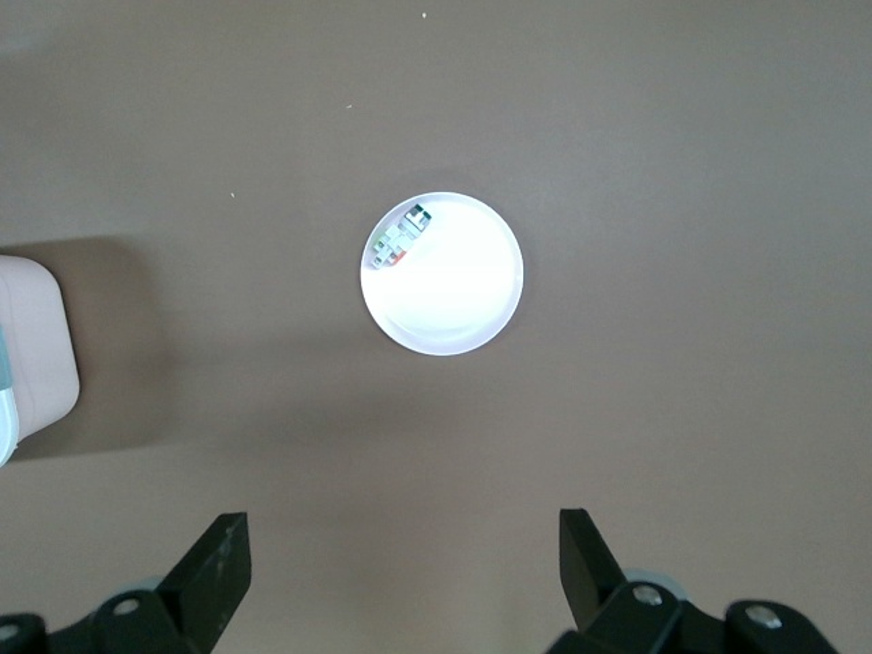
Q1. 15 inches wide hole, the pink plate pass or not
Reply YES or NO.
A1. YES.

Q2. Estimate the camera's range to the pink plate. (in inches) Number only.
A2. 24.0

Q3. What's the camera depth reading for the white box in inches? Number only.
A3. 21.4

